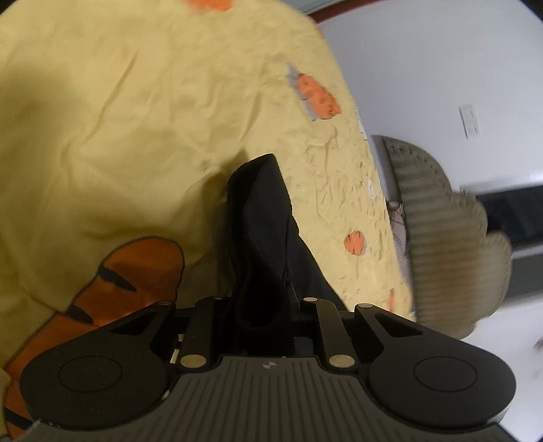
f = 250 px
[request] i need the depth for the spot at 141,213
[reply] ~12.6 centimetres
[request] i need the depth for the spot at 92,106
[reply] ~10.0 centimetres
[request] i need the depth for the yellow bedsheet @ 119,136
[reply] ~11.6 centimetres
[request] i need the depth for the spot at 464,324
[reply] ~149.8 centimetres
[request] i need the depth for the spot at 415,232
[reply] ~136.7 centimetres
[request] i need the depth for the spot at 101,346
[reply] ~5.9 centimetres
